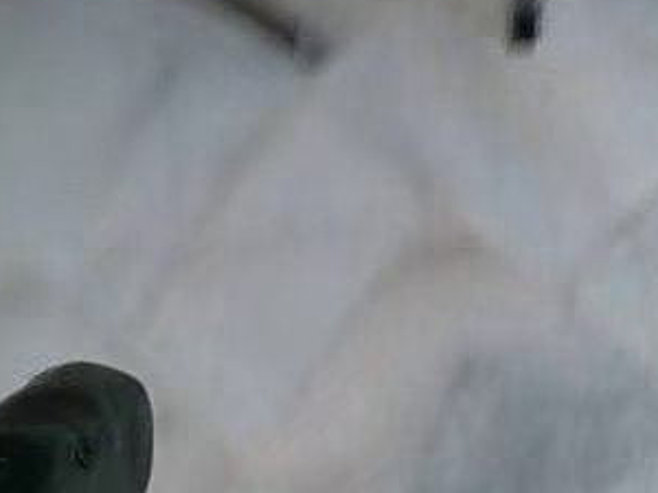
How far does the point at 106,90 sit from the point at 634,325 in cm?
50
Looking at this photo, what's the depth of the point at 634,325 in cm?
65
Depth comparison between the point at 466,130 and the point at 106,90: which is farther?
point at 106,90
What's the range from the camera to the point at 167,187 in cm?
74
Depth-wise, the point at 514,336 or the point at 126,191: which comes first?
point at 514,336
